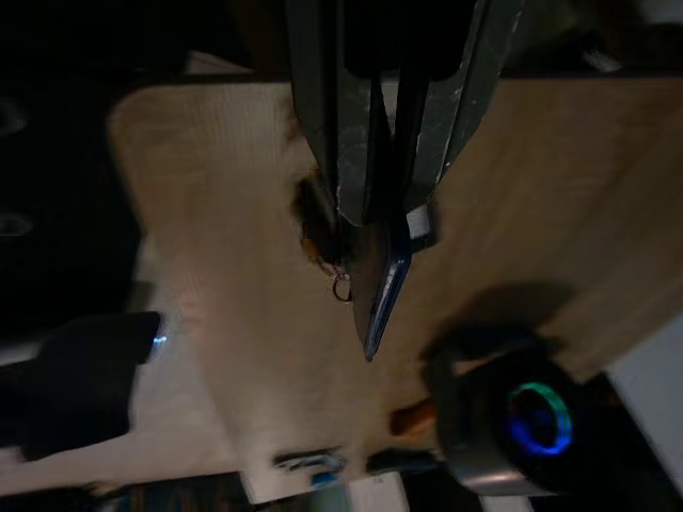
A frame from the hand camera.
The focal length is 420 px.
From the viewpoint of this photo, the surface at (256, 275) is 329 mm away.
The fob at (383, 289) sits 102 mm from the camera.
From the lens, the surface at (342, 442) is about 801 mm away.
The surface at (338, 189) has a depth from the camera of 85 mm.
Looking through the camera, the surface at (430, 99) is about 70 mm away.
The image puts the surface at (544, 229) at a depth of 361 mm.
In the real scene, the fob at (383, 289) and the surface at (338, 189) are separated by 29 mm, point to point.
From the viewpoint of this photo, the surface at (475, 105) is 72 mm away.
